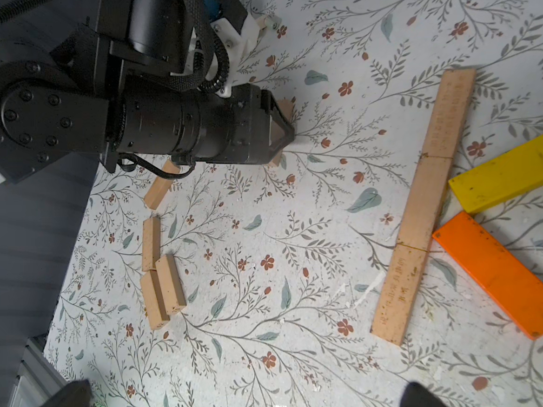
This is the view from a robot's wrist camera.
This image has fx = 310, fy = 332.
Q1. If the gripper pushed the yellow plank seen at (533, 163) sideways away from itself, which way would the yellow plank seen at (533, 163) slide, left or right, from the camera's view?
A. left
B. right
A1. B

Q2. Would the centre of the photo get closer to the yellow plank seen at (533, 163) if the yellow plank seen at (533, 163) were nudged slightly rightward?
A. no
B. yes
A2. A

